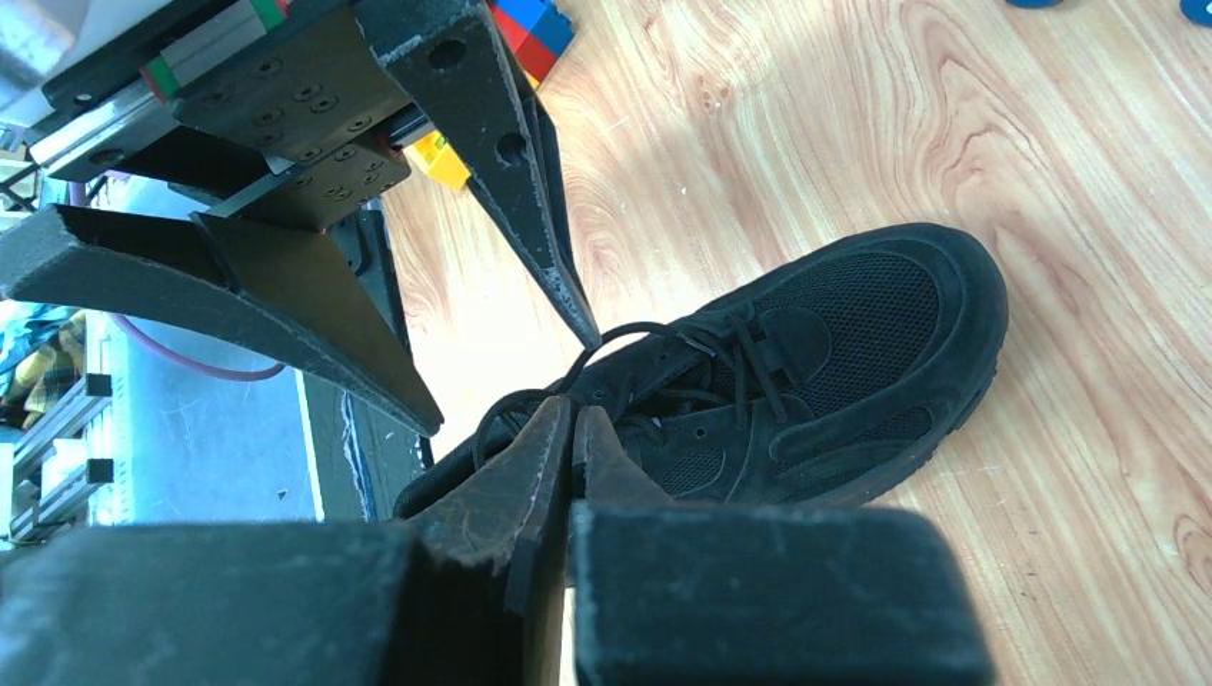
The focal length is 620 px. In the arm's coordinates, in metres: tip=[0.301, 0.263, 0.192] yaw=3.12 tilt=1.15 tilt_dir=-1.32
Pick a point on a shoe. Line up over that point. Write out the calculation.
Shoe: pixel (789, 399)
Spot straight below the gripper: (720, 429)
Offset right in the image ≈ 0.025 m
Offset up in the image ≈ 0.011 m
Image right, in the arm's axes = (cos(yaw), sin(yaw)) = (cos(3.12), sin(3.12)) = (-1.000, 0.022)
Image up, in the arm's axes = (-sin(yaw), cos(yaw)) = (-0.022, -1.000)
Move = offset right × image right + offset up × image up = 0.025 × (-1.000, 0.022) + 0.011 × (-0.022, -1.000) = (-0.025, -0.010) m
New position = tip + move = (0.301, 0.263) + (-0.025, -0.010) = (0.276, 0.253) m
Distance to move = √((-0.025)² + (-0.010)²) = 0.027 m
Lined up already (within 0.02 m)? 0.027 ≥ 0.02, so no
